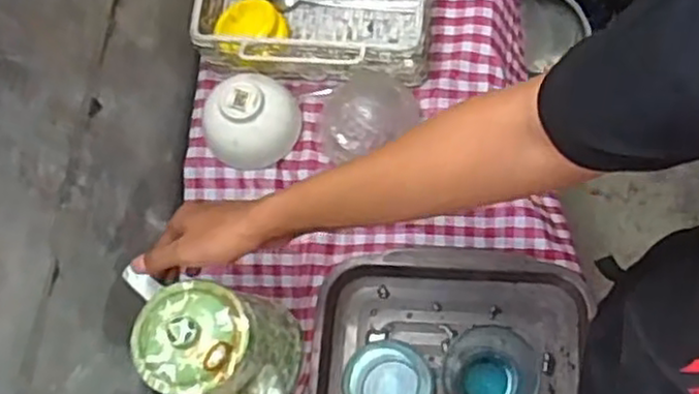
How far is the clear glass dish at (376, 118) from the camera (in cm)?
79.9
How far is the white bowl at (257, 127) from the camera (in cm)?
80.3
